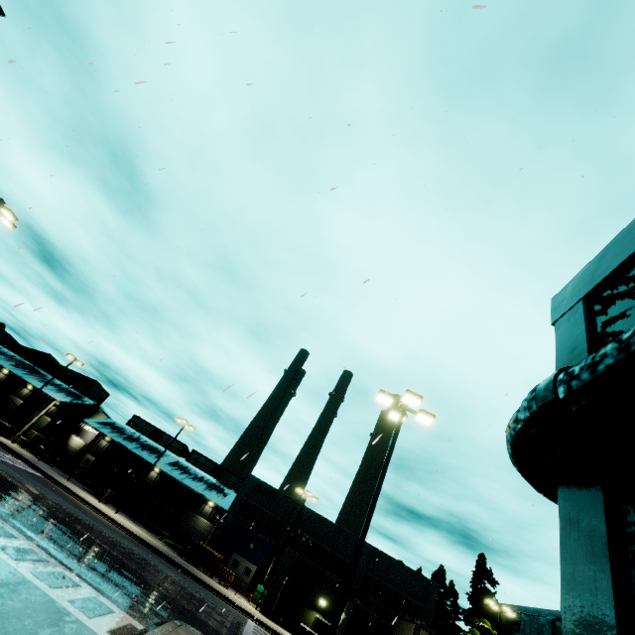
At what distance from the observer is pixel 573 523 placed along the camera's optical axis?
4852 millimetres

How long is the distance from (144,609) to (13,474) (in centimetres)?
1531

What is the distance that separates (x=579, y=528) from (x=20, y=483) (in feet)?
86.9

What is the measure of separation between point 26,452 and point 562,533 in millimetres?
44536

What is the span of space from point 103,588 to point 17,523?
169 inches

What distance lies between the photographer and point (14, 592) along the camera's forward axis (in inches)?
290

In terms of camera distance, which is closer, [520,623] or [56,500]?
[56,500]

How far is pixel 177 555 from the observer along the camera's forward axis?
28.9 m

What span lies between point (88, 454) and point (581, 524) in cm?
5839

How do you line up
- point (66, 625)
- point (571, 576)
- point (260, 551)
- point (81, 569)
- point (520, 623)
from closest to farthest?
1. point (571, 576)
2. point (66, 625)
3. point (81, 569)
4. point (260, 551)
5. point (520, 623)

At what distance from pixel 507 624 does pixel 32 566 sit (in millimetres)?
62947

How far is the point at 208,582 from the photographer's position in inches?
988

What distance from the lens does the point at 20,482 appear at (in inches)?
749

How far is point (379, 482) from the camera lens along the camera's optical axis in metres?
11.4

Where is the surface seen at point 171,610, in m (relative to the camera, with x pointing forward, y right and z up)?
(13.45, -6.20, -12.42)

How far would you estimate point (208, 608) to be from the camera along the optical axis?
18.2 metres

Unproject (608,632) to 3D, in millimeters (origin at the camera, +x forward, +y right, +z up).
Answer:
(3732, 3423, -3703)

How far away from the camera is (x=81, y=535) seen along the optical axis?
53.1ft

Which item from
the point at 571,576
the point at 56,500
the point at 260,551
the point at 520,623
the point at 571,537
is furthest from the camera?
the point at 520,623

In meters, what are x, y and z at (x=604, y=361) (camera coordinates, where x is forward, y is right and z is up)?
(4.14, 3.75, -0.58)

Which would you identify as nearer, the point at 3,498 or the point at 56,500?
the point at 3,498

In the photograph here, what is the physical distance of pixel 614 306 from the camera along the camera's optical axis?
6.46m
